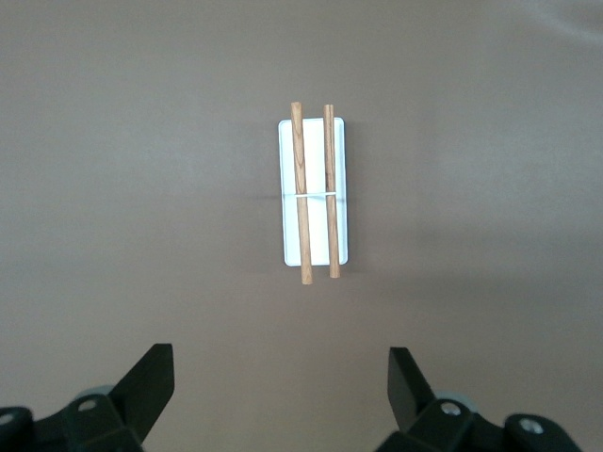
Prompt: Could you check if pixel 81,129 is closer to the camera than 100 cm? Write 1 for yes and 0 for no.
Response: 1

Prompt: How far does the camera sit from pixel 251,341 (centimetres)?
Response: 63.8 cm

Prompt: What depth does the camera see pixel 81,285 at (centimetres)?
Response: 63.5 cm

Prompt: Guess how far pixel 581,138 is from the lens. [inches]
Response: 23.0 in

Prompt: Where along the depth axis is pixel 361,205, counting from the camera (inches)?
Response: 23.9 in

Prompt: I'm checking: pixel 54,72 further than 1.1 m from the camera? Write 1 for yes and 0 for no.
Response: 0

